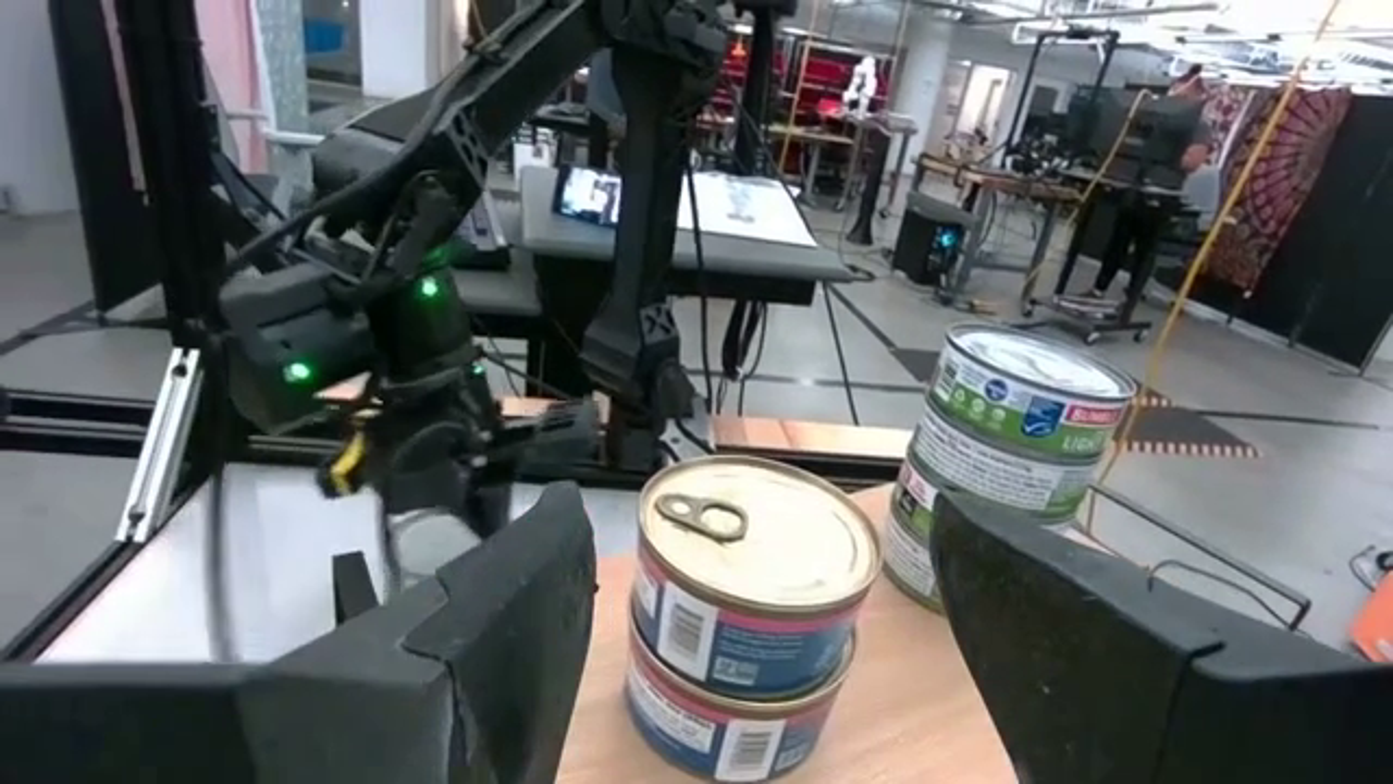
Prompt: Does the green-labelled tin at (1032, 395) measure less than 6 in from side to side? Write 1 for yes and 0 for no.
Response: 1

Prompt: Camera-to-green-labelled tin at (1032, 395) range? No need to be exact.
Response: I'd estimate 12 in.

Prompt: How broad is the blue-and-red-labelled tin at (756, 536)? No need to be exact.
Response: Around 3 in across.

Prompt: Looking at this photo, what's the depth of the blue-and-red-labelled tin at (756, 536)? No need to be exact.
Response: I'd estimate 9 in.

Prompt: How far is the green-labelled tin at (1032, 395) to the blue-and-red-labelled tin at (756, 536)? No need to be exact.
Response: Roughly 6 in in a straight line.

